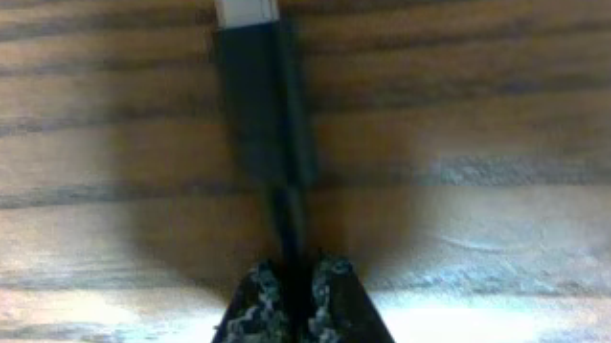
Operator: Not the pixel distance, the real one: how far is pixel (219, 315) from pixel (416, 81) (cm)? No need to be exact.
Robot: 5 centimetres
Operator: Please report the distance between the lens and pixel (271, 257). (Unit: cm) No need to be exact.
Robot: 10 centimetres
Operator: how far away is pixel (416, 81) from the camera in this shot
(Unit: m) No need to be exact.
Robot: 0.09 metres
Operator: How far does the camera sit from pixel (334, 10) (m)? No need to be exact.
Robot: 0.09 metres
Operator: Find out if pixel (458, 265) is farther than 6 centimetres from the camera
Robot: yep
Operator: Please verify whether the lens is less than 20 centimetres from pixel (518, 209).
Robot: yep
